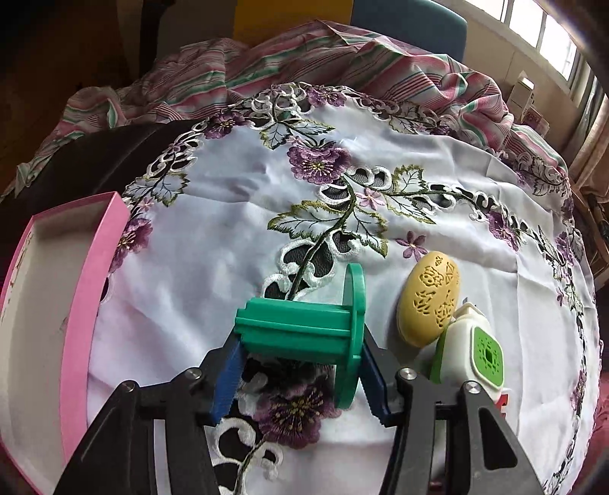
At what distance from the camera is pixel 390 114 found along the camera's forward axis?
285mm

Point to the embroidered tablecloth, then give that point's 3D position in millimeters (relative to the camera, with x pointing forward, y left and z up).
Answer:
[228,228], at (175, 55, 29)

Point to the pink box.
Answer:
[91, 289]

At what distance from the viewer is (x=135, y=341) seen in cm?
12.6

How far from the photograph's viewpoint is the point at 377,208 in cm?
19.3

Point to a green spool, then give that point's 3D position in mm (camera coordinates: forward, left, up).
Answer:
(297, 329), at (101, 1, -28)

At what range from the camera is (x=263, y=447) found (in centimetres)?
10.5

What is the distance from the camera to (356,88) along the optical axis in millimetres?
312

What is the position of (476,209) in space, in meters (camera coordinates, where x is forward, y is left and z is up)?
(0.205, -0.202, 0.065)

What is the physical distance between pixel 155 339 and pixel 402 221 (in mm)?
209

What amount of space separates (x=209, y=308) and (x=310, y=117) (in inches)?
10.21

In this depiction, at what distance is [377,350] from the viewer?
92 mm

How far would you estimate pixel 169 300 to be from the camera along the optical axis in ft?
0.470

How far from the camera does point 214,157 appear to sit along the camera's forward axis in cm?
21.6

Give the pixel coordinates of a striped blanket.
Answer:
(342, 50)

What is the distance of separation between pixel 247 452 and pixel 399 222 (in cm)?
20.1

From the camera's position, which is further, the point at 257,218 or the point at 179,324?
the point at 257,218

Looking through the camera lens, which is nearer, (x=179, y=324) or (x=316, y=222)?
(x=179, y=324)

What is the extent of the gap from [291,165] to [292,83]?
163 mm

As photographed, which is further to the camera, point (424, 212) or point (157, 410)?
point (424, 212)

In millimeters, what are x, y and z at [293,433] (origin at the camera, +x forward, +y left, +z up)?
(110, 3, -97)
